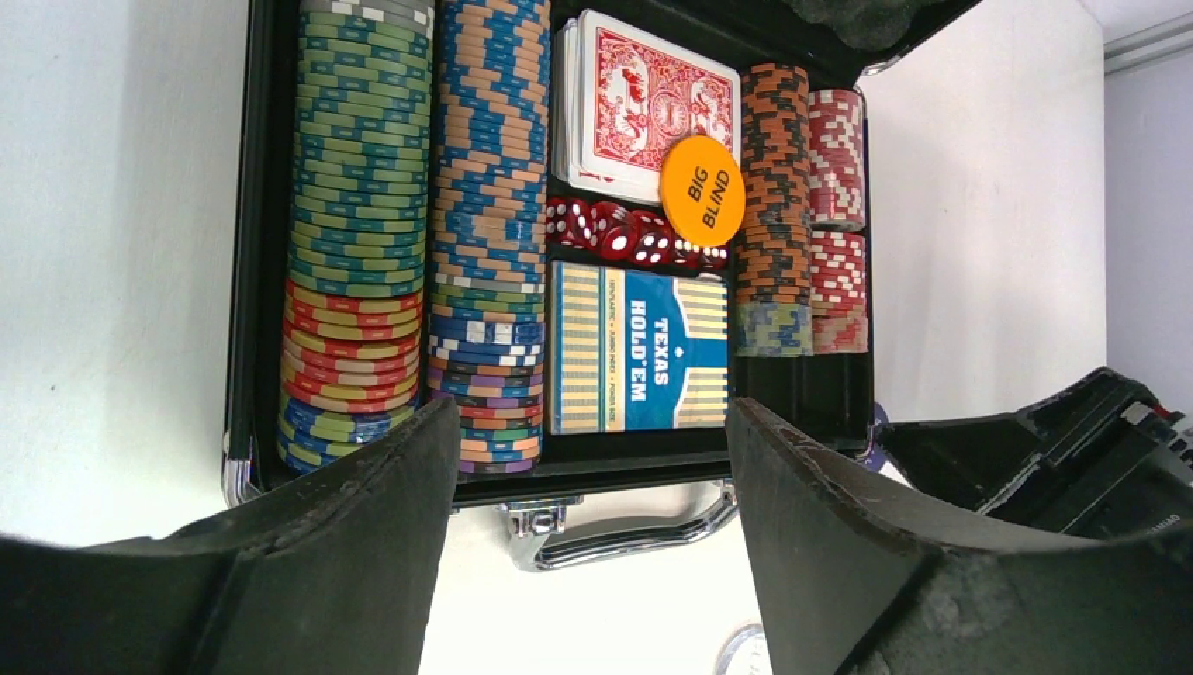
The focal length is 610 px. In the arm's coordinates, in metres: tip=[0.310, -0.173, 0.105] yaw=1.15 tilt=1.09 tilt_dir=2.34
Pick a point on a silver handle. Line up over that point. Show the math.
Silver handle: at (536, 519)
Going straight down, the gripper lands at: (499, 408)
Error right in the image ≈ 0.023 m
Error up in the image ≈ -0.040 m
Image right, in the arm's axes = (cos(yaw), sin(yaw)) = (cos(1.15), sin(1.15)) = (0.408, 0.913)
Image up, in the arm's axes = (-sin(yaw), cos(yaw)) = (-0.913, 0.408)
Move = error right × image right + error up × image up = 0.023 × (0.408, 0.913) + (-0.040) × (-0.913, 0.408) = (0.046, 0.005) m
New position = tip + move = (0.310, -0.173) + (0.046, 0.005) = (0.356, -0.168) m
Distance to move = √(0.046² + 0.005²) = 0.046 m
Lined up before the move (within 0.02 m)? 0.046 ≥ 0.02, so no
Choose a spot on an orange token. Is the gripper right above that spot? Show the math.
Orange token: at (702, 186)
Going straight down, the gripper lands at: (499, 408)
Error right in the image ≈ 0.101 m
Error up in the image ≈ 0.095 m
Image right, in the arm's axes = (cos(yaw), sin(yaw)) = (cos(1.15), sin(1.15)) = (0.408, 0.913)
Image up, in the arm's axes = (-sin(yaw), cos(yaw)) = (-0.913, 0.408)
Move = error right × image right + error up × image up = 0.101 × (0.408, 0.913) + 0.095 × (-0.913, 0.408) = (-0.046, 0.131) m
New position = tip + move = (0.310, -0.173) + (-0.046, 0.131) = (0.264, -0.042) m
Distance to move = √((-0.046)² + 0.131²) = 0.139 m
Lined up (within 0.02 m)? 0.139 ≥ 0.02, so no
